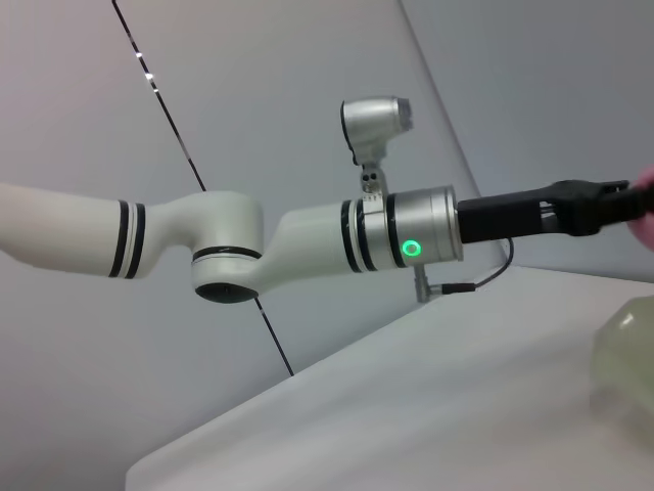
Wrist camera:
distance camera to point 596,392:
510 mm
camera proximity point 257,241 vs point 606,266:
point 257,241
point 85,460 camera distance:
773 mm
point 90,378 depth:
770 mm
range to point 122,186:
767 mm
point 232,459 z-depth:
670 mm
